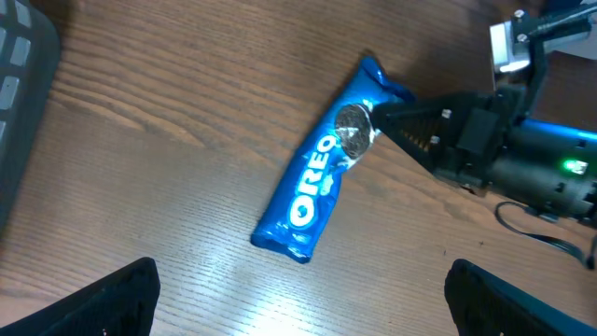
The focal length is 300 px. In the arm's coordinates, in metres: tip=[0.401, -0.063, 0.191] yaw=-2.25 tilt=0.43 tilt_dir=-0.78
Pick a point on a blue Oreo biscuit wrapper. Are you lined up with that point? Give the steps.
Blue Oreo biscuit wrapper: pixel (293, 222)
Going straight down, the gripper lands at: (290, 200)
Offset right in the picture ≈ 0.002 m
Offset up in the picture ≈ -0.020 m
Picture right, in the arm's axes = (cos(yaw), sin(yaw)) = (cos(-2.25), sin(-2.25)) = (-0.628, -0.778)
Picture up, in the arm's axes = (-sin(yaw), cos(yaw)) = (0.778, -0.628)
Move = offset right × picture right + offset up × picture up = 0.002 × (-0.628, -0.778) + (-0.020) × (0.778, -0.628) = (-0.017, 0.011) m
New position = tip + move = (0.401, -0.063) + (-0.017, 0.011) = (0.384, -0.052) m
Distance to move = √((-0.017)² + 0.011²) = 0.02025 m
Lined up (within 0.02 m)? 0.02025 ≥ 0.02, so no
